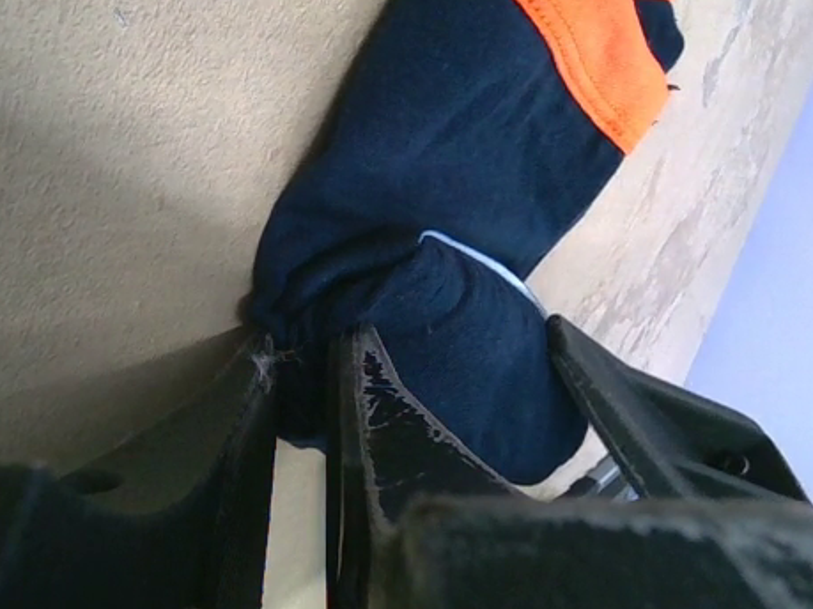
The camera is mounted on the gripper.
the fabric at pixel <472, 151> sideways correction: Right by 3.1 centimetres.
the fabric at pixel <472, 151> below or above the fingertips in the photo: Above.
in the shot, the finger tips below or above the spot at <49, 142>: Below.
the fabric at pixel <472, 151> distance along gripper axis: 3.3 centimetres.
